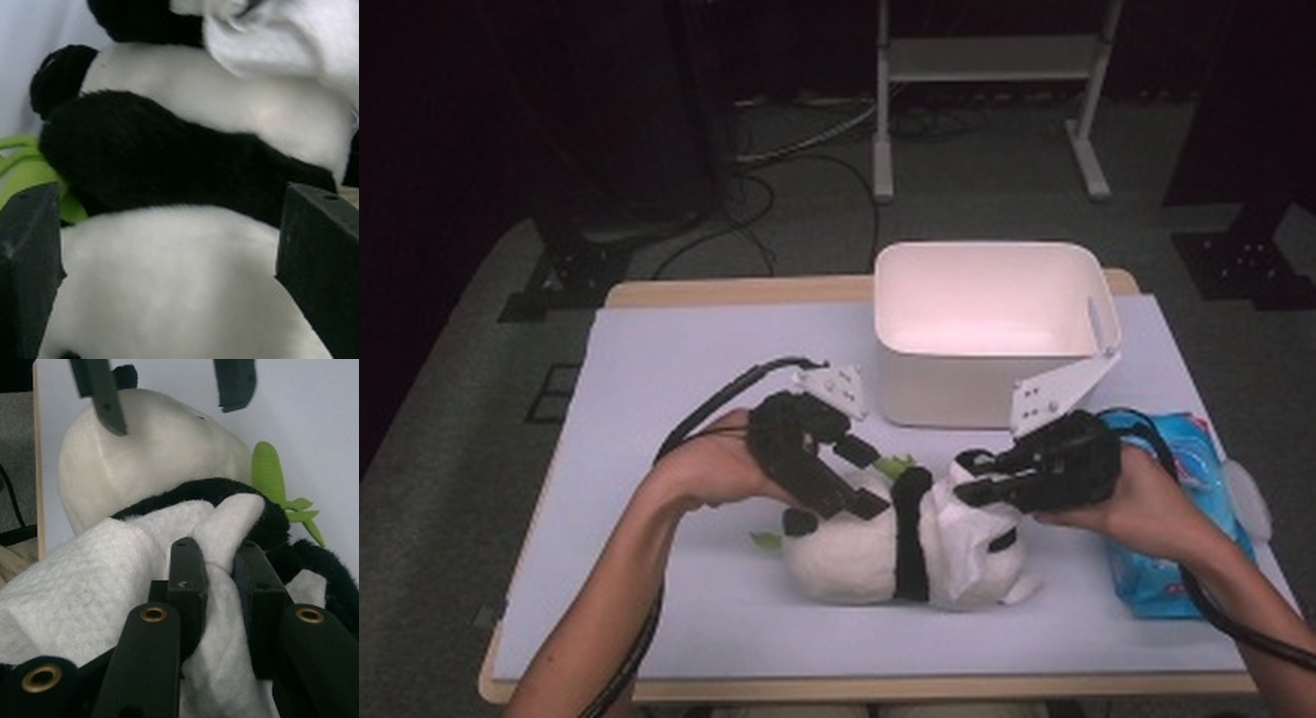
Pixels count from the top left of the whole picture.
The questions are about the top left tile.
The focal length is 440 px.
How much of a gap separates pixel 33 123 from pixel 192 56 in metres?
0.153

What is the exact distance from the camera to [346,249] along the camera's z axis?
0.258ft

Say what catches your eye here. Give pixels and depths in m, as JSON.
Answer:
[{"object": "cloth", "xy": [335, 33], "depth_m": 0.125}]

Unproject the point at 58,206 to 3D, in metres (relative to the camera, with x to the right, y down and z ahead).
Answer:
(-0.029, 0.007, 0.105)

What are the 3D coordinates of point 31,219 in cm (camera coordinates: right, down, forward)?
(-2.9, 0.8, 8.3)

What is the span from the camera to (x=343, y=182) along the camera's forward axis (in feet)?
1.739

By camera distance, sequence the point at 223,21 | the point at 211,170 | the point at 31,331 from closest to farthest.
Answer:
the point at 31,331 → the point at 223,21 → the point at 211,170

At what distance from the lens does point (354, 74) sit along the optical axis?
0.430 ft

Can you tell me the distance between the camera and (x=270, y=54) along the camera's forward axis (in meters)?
0.122

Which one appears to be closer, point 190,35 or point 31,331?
point 31,331

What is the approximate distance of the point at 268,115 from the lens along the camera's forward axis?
13.8 centimetres

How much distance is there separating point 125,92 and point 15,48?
17.7 cm

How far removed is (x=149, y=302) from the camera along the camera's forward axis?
0.136 metres

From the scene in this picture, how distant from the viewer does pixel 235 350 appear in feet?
0.442

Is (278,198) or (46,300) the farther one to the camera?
(278,198)

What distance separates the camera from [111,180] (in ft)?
0.464

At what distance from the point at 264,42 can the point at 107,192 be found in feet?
0.214

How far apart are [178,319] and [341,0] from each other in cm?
10.2
